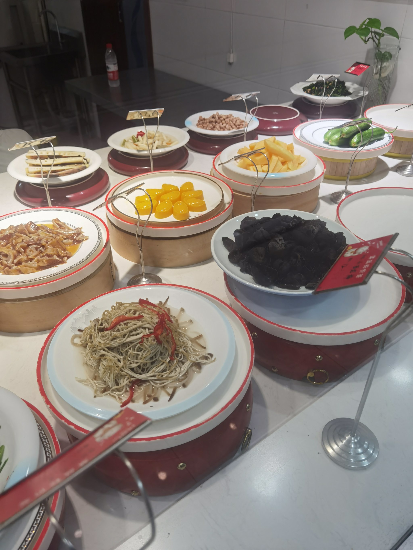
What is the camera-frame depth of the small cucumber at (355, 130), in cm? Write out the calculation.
Edge pixels: (340, 134), (370, 123)
True span across the line of sight ≈ 10.4 cm
Apparent span = √((370 − 340)² + (134 − 123)²) = 32 px
Focal length ≈ 430 px
Depth = focal length × true span ÷ apparent span = 430 × 10.4 ÷ 32 = 139.8 cm
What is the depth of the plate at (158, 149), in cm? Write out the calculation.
Edge pixels: (108, 144), (189, 138)
True span across the line of sight ≈ 28.6 cm
Apparent span = √((189 − 108)² + (144 − 138)²) = 81 px
Depth = focal length × true span ÷ apparent span = 430 × 28.6 ÷ 81 = 151.8 cm
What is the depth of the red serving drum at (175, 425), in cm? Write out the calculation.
Edge pixels: (38, 387), (252, 387)
True span across the line of sight ≈ 31.8 cm
Apparent span = 252 − 38 = 214 px
Depth = focal length × true span ÷ apparent span = 430 × 31.8 ÷ 214 = 63.9 cm
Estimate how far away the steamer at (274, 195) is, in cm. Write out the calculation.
Edge pixels: (210, 173), (323, 176)
True span across the line of sight ≈ 30.7 cm
Apparent span = √((323 − 210)² + (176 − 173)²) = 113 px
Depth = focal length × true span ÷ apparent span = 430 × 30.7 ÷ 113 = 116.8 cm
